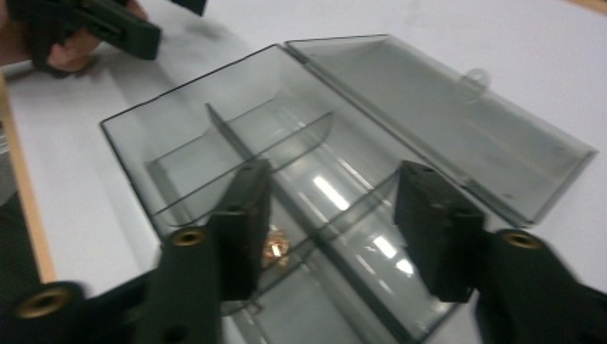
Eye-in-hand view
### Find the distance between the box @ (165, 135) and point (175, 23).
Somewhere around 17.4 centimeters.

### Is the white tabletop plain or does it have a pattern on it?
The white tabletop looks plain, with no pattern.

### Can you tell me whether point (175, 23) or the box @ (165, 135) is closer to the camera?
The box @ (165, 135) is closer.

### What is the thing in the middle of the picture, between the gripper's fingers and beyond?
A clear plastic compartment box

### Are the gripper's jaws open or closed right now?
The gripper is open, with a gap between its two fingers.

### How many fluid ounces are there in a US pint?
16 fluid ounces

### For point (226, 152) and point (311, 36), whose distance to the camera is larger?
The farther one is point (311, 36).

